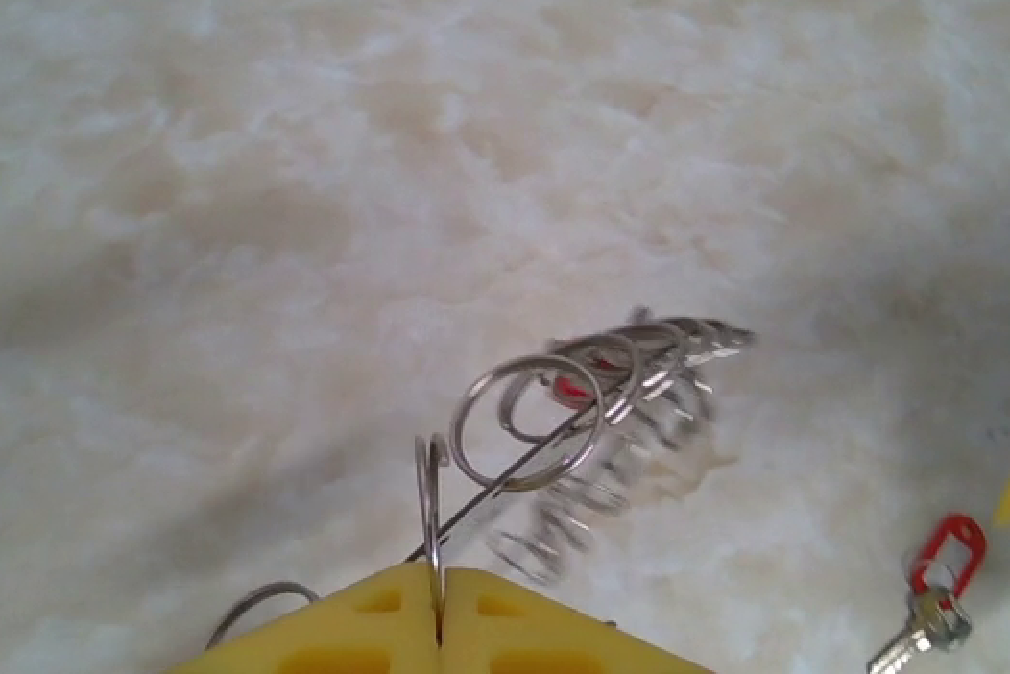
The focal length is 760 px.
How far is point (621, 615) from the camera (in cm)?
30.5
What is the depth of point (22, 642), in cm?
27.3
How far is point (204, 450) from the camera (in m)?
0.309
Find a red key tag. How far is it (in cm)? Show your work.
Location: (953, 553)
Endpoints: (926, 545), (972, 573)
Span in pixels = sqrt((972 - 926)^2 + (573 - 545)^2) = 54 px
True span ≈ 2.3 cm
Depth = focal length * true span / span in pixels = 760 * 2.3 / 54 = 32.4 cm
